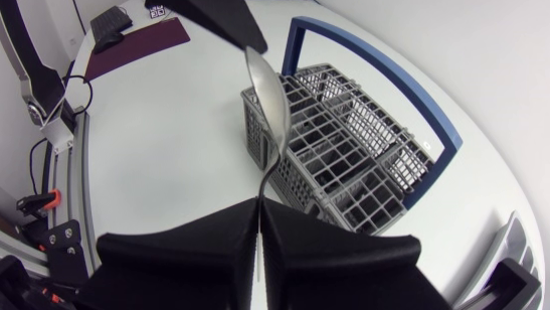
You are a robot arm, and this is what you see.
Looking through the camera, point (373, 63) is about one hundred sixty-five millimetres away.
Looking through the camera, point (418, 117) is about four hundred forty-four millimetres away.
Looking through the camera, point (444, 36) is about four hundred forty-five millimetres away.
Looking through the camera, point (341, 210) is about two hundred five millimetres away.
